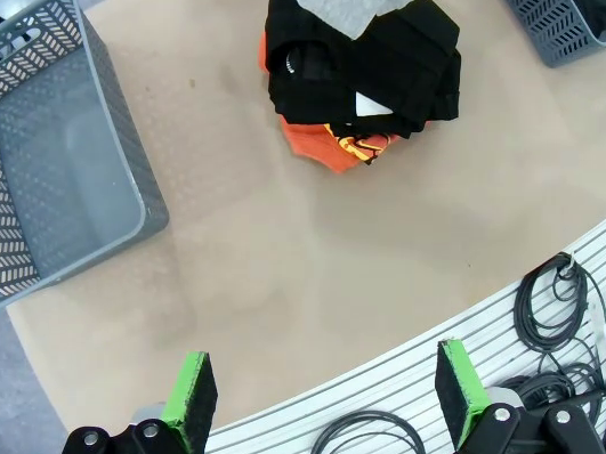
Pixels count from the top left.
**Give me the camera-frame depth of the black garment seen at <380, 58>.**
38.6 cm

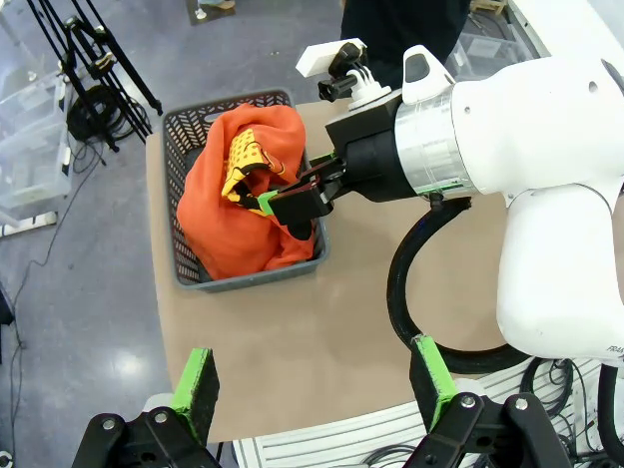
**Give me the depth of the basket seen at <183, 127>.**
59.0 cm

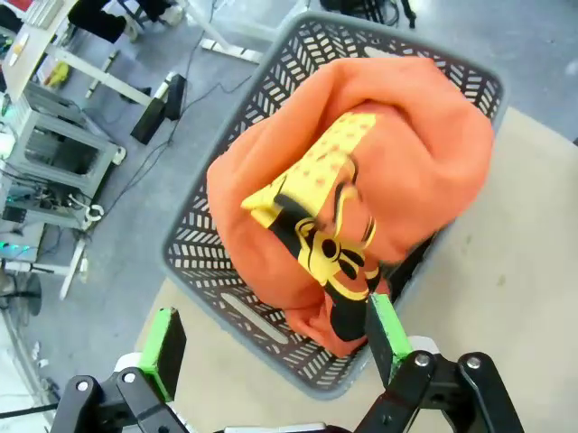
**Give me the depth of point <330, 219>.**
18.4 cm

